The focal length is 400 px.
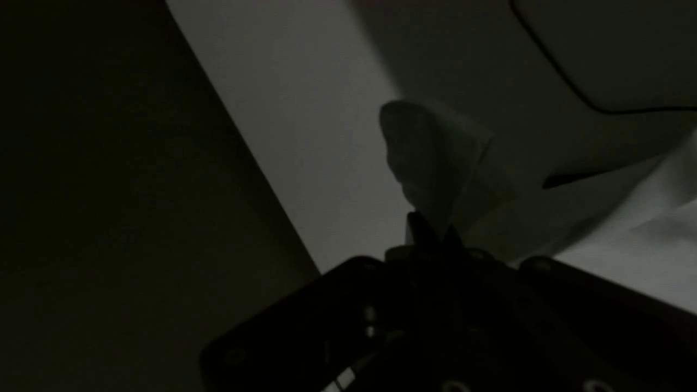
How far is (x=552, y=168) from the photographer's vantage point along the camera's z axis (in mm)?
467

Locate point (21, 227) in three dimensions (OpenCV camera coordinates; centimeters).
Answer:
(-42.6, 4.1, 52.6)

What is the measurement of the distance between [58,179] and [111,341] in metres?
0.242

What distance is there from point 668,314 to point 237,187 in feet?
2.340

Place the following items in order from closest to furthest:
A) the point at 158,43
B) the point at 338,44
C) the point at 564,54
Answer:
the point at 564,54 → the point at 338,44 → the point at 158,43

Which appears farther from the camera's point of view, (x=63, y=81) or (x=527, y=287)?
(x=63, y=81)

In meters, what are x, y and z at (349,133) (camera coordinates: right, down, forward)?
(0.001, -0.101, 0.653)

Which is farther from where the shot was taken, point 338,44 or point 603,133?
point 338,44

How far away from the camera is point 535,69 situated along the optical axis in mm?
427

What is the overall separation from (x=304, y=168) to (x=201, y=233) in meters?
0.219

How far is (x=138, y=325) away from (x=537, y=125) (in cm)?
61.6

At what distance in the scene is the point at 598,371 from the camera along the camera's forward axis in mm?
72

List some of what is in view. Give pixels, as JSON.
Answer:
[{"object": "cloth", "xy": [428, 154]}]

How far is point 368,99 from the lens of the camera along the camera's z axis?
0.593 meters

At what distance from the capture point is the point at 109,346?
0.577 meters

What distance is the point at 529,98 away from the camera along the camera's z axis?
0.445 m

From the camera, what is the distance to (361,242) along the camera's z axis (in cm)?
76.5

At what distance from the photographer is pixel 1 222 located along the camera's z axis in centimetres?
51.4
